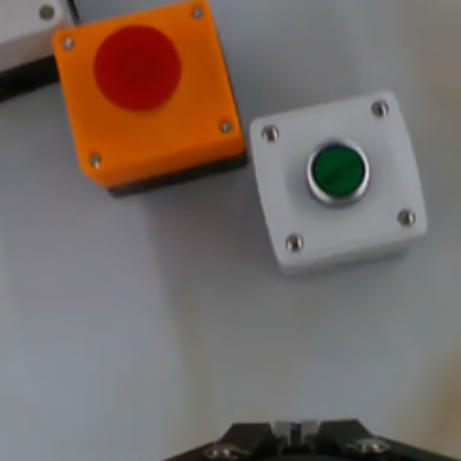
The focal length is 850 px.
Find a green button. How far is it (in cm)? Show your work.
Position in the image: (339, 162)
Edges: (335, 202), (342, 145)
Size in the image = √((342 − 335)² + (202 − 145)²) = 57 px
Actual size ≈ 2.7 cm
Distance from the camera = focal length × actual size ÷ size in the image = 850 × 2.7 ÷ 57 = 40.3 cm
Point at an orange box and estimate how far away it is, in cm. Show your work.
Position in the image: (151, 104)
Edges: (70, 118), (228, 80)
Size in the image = √((228 − 70)² + (118 − 80)²) = 163 px
Actual size ≈ 7.7 cm
Distance from the camera = focal length × actual size ÷ size in the image = 850 × 7.7 ÷ 163 = 40.2 cm
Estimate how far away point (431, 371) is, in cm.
45.0
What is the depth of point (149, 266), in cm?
46.2
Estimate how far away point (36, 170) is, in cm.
47.2
